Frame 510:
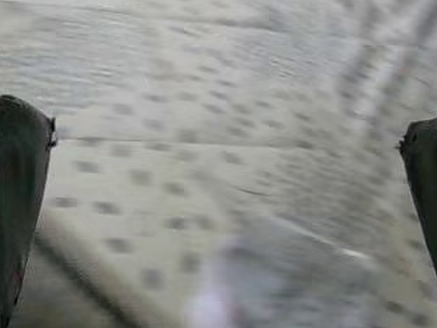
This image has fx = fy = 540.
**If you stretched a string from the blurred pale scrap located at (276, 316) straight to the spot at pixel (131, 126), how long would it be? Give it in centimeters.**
10.4 cm

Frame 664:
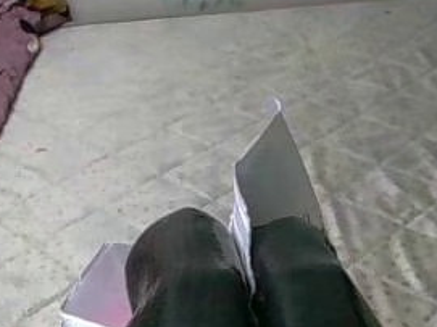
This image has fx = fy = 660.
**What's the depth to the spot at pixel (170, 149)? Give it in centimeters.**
87.3 cm

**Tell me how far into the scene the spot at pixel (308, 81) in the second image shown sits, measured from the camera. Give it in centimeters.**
100.7 cm

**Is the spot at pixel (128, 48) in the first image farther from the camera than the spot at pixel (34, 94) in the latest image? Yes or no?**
No

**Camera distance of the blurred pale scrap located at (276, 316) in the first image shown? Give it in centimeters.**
21.1 cm

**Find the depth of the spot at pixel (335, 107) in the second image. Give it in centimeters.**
93.4 cm

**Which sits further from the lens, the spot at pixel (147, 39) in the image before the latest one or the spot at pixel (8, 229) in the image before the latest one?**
The spot at pixel (147, 39) in the image before the latest one

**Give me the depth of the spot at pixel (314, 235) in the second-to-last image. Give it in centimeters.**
24.2 cm

